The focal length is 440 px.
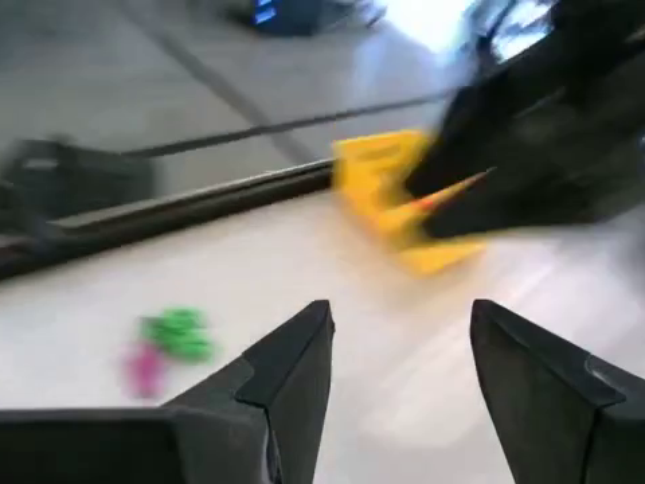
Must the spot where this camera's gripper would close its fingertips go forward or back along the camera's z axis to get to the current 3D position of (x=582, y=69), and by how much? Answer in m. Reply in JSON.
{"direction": "forward", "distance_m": 0.046}

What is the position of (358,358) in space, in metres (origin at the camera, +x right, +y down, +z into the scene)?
(0.030, 0.096, 0.359)

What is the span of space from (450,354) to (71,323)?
305 millimetres

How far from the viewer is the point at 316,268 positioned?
435mm

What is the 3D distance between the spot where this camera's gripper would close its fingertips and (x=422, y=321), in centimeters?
32.0

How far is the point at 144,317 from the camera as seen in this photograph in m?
0.340

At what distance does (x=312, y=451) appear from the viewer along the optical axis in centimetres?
8.5

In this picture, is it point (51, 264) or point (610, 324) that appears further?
point (610, 324)

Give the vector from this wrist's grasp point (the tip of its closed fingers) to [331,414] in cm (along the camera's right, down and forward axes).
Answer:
(-1.3, 10.5, 20.6)

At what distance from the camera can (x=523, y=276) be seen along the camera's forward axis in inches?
20.13

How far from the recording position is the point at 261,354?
0.254 ft

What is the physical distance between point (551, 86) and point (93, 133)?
2042 millimetres

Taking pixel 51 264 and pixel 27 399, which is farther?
pixel 51 264

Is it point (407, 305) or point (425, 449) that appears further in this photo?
point (407, 305)

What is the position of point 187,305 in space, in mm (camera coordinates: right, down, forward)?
(-107, 51, 358)

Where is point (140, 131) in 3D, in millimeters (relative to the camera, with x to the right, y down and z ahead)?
(-789, -483, 1971)

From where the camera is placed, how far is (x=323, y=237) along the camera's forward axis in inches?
18.83

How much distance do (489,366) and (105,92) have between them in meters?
2.462

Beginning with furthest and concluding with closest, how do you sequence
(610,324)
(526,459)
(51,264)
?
(610,324), (51,264), (526,459)

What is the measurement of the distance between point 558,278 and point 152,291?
46.1 cm

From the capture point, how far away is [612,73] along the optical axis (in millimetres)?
149

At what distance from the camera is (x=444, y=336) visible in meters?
0.403

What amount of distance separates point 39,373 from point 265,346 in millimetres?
276

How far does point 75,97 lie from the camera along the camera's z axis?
81.63 inches

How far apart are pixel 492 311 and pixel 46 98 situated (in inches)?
93.28

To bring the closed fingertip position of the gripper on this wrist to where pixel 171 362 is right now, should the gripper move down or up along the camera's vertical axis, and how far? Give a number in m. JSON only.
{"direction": "down", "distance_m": 0.065}

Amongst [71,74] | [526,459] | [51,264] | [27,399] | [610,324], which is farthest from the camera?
[71,74]
